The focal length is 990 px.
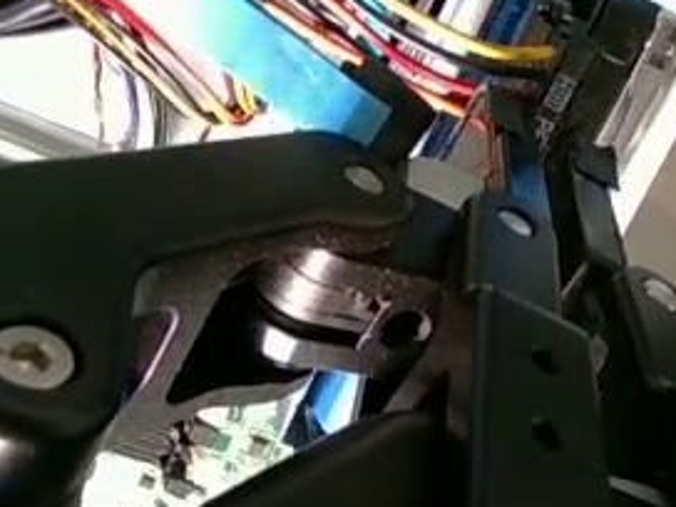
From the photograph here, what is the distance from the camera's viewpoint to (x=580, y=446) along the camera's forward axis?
0.082 meters

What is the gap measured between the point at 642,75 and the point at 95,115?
0.193 meters

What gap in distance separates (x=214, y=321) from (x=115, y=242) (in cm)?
2.8

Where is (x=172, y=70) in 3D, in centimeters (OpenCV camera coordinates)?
(-3.8, -4.3, 23.6)

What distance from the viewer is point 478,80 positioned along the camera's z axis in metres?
0.163

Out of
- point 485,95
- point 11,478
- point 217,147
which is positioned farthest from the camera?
point 485,95

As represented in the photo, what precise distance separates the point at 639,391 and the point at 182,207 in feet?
0.173

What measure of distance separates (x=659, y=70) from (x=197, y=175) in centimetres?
9.9

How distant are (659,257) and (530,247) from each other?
0.171 metres

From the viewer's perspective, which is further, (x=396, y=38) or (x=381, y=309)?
(x=396, y=38)

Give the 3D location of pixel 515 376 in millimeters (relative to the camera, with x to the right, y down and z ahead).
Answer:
(16, 11, 87)

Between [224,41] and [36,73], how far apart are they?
0.174 metres

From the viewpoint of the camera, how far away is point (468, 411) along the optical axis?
0.082 metres

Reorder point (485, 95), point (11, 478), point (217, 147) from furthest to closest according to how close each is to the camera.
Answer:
point (485, 95)
point (217, 147)
point (11, 478)

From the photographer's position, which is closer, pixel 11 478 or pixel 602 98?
pixel 11 478

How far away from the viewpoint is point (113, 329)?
0.078m

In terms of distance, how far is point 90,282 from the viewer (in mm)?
81

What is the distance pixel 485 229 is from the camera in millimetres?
117

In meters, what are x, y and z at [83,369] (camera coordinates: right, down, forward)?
(-0.018, 0.008, 0.074)

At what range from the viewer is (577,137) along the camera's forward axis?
6.30 inches

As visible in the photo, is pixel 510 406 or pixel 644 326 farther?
pixel 644 326

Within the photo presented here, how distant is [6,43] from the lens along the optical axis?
303 mm

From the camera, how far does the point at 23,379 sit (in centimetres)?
7.1
